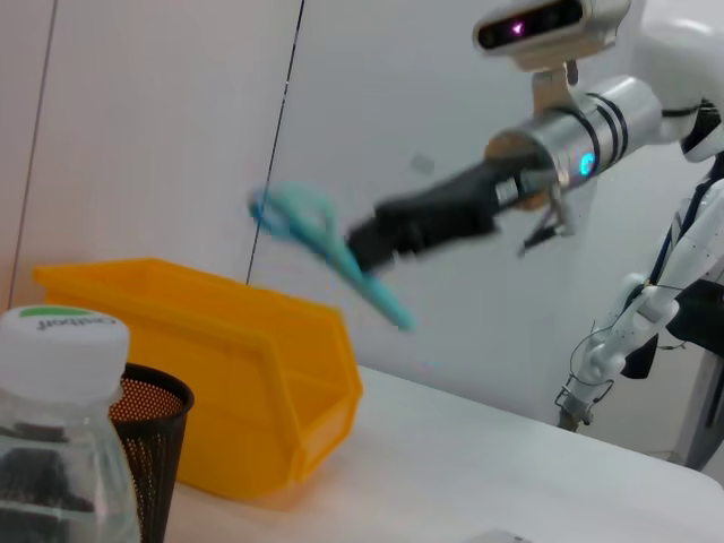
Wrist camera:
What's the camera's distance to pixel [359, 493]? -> 515 millimeters
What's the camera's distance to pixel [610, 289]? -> 2337 millimeters
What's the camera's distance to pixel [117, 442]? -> 191 millimeters
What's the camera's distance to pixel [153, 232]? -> 689 millimeters
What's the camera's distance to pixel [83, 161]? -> 571 millimeters
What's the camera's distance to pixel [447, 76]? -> 824 millimeters
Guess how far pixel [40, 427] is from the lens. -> 167 millimeters
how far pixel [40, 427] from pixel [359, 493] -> 379 millimeters
